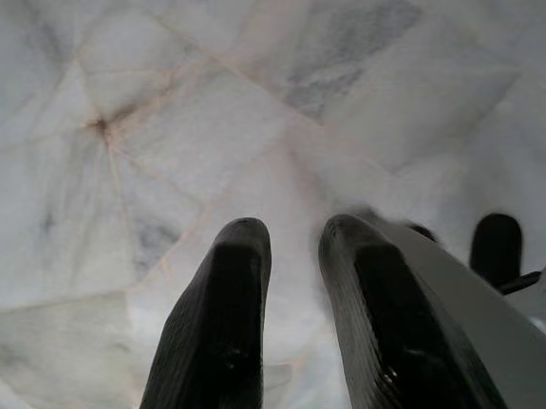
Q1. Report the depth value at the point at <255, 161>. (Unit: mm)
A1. 684 mm

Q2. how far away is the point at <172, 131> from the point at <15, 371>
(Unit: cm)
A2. 57.6 cm

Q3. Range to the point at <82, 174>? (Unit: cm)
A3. 74.0 cm

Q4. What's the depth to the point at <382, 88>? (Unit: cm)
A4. 65.3 cm

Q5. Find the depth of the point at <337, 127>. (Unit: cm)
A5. 66.3 cm

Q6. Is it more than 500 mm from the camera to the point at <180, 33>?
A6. yes

